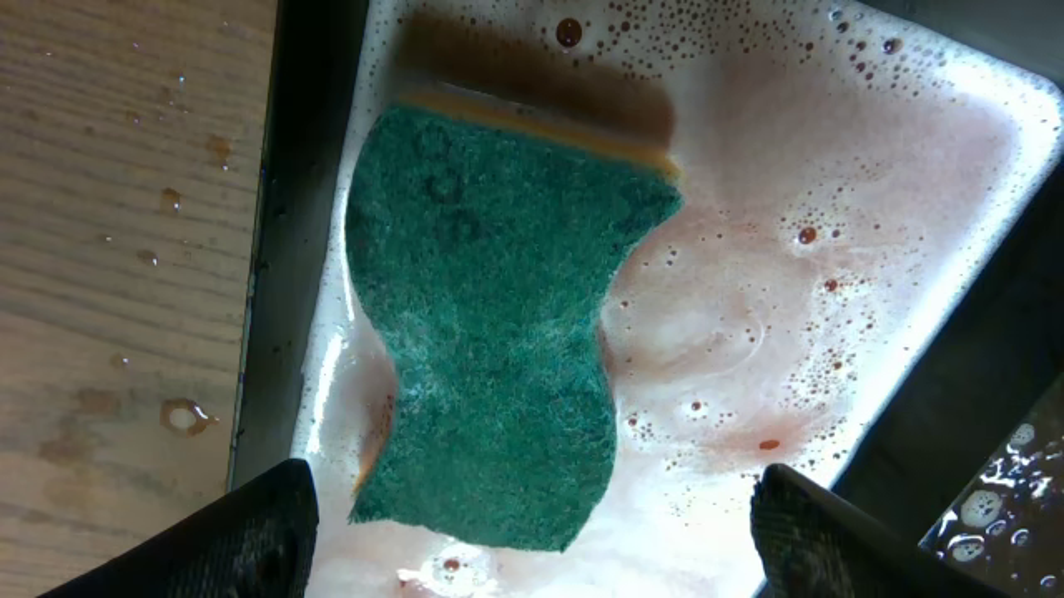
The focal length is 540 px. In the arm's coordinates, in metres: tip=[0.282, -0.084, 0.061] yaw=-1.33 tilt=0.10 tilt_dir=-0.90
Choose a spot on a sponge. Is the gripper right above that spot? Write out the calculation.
Sponge: pixel (491, 333)
Where the gripper would land: (515, 363)
Offset right in the picture ≈ -0.006 m
Offset up in the picture ≈ 0.010 m
Picture right, in the arm's axes = (cos(yaw), sin(yaw)) = (cos(-1.33), sin(-1.33)) = (0.238, -0.971)
Picture up, in the arm's axes = (-sin(yaw), cos(yaw)) = (0.971, 0.238)
Move = offset right × picture right + offset up × picture up = -0.006 × (0.238, -0.971) + 0.010 × (0.971, 0.238) = (0.008, 0.008) m
Target = tip + move = (0.282, -0.084) + (0.008, 0.008) = (0.290, -0.076) m
Length of the move = √(0.008² + 0.008²) = 0.011 m
Lined up (within 0.02 m)? 0.011 < 0.02, so yes
